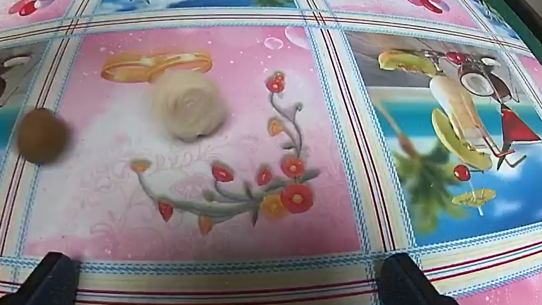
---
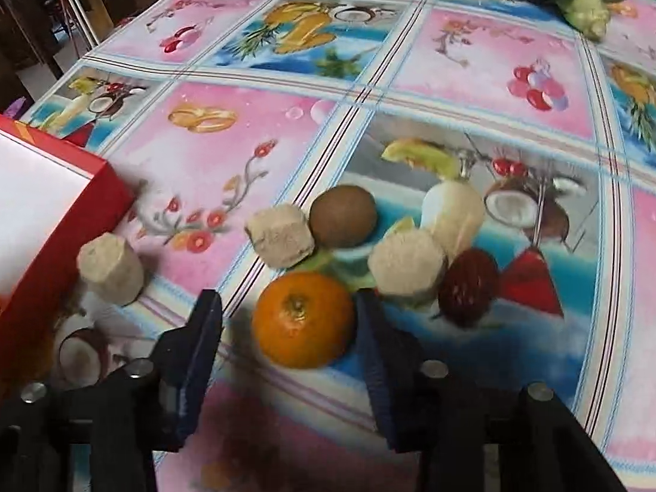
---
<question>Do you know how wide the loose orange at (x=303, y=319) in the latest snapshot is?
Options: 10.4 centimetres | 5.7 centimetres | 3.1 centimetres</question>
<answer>3.1 centimetres</answer>
